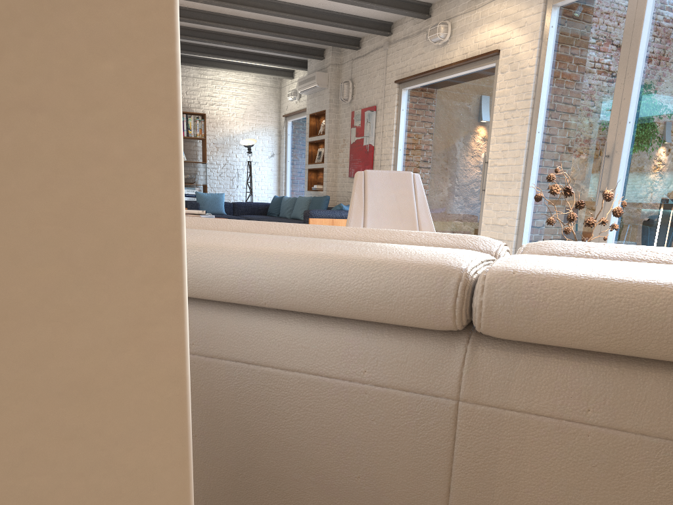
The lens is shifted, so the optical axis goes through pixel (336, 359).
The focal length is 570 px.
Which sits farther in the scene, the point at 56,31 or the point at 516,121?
the point at 516,121

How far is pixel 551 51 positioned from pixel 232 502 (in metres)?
5.77

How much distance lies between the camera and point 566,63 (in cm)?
519

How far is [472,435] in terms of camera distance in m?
0.76

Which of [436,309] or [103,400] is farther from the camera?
[436,309]

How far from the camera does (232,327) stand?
0.90 m

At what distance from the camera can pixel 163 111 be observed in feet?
1.29

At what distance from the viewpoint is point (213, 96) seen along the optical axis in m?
10.8

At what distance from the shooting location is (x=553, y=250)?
0.91 meters

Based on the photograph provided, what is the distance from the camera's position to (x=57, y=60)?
362 mm

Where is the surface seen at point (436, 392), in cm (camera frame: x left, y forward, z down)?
(-14, 77, 4)

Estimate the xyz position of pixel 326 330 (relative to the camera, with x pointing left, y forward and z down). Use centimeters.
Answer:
(1, 84, -4)

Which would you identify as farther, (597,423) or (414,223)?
(414,223)

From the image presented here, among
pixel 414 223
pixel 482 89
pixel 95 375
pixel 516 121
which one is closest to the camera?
pixel 95 375

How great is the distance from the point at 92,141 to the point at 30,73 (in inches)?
2.0

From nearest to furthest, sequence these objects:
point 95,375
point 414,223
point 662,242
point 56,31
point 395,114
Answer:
point 56,31 → point 95,375 → point 414,223 → point 662,242 → point 395,114

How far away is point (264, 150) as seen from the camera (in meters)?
11.5

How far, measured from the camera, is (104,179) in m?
0.39

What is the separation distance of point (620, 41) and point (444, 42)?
242 centimetres

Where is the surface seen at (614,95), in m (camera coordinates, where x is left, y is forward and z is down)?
(-2.28, 4.70, -2.17)

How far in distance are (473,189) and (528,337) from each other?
20.4ft

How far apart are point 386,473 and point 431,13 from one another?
7.37m

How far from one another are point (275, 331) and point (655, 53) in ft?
16.2
